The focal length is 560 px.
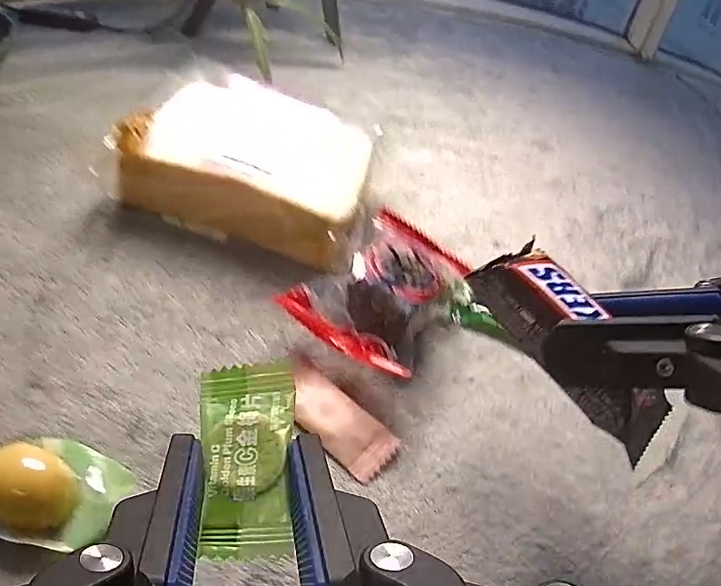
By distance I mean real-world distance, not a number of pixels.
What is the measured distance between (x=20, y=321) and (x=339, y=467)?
0.129 metres

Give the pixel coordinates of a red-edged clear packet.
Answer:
[374,303]

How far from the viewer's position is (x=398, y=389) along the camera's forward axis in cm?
21.5

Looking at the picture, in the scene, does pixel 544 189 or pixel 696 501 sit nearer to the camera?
pixel 696 501

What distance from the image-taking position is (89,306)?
196 mm

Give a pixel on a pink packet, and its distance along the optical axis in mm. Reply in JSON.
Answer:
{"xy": [342, 431], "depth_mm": 191}

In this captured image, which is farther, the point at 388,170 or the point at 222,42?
the point at 222,42

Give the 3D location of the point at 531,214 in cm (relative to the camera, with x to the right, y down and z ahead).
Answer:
(10.9, -4.9, 34.1)

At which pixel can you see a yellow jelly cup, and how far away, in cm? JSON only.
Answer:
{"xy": [29, 485], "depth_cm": 12.7}

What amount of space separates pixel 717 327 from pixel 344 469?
12.6 cm

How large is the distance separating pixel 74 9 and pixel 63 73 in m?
0.127

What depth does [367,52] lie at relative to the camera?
459 millimetres

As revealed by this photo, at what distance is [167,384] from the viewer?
184 mm

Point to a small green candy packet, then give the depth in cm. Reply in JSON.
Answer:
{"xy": [244, 458], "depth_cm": 12.0}

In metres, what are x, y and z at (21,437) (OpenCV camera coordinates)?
(-0.107, 0.047, 0.151)

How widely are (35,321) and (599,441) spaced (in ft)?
0.788

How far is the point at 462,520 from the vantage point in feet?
0.604

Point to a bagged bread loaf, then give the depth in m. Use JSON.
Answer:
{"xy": [247, 176], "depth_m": 0.228}

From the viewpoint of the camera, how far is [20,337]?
17.6 centimetres

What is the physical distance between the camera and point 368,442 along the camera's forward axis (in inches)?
7.52

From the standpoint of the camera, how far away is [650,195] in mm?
441

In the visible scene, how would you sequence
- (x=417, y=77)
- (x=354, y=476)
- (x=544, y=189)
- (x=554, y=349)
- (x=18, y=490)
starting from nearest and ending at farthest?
(x=18, y=490) → (x=554, y=349) → (x=354, y=476) → (x=544, y=189) → (x=417, y=77)
